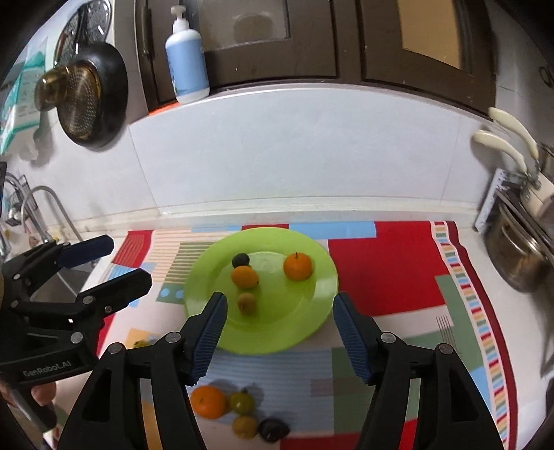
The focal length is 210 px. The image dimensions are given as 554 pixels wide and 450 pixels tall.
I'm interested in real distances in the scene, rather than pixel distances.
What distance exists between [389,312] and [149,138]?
1.515ft

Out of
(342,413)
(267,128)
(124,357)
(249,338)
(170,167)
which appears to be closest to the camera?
(124,357)

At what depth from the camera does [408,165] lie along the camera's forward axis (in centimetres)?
30.1

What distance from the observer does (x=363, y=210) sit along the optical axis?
34.9 centimetres

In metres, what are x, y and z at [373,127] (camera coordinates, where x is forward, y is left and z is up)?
(0.267, -0.139, 0.166)

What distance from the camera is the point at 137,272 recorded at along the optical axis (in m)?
0.106

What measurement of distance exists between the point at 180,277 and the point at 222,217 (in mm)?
133

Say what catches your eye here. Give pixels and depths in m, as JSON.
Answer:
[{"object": "patterned mat", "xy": [398, 277], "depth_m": 0.284}, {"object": "green plate", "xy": [312, 294], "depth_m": 0.269}]

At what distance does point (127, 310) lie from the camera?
27.1cm

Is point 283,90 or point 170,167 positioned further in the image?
point 170,167

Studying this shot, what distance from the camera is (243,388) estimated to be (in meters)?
0.192

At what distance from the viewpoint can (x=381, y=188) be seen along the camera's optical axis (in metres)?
0.336

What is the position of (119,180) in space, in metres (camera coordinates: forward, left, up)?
(0.342, 0.337, 0.120)

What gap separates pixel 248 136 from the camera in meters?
0.292

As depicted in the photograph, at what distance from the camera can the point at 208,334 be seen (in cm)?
8.5

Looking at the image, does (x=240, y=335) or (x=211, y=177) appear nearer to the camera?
(x=240, y=335)

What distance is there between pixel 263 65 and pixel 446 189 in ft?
1.324

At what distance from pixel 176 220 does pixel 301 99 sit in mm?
314
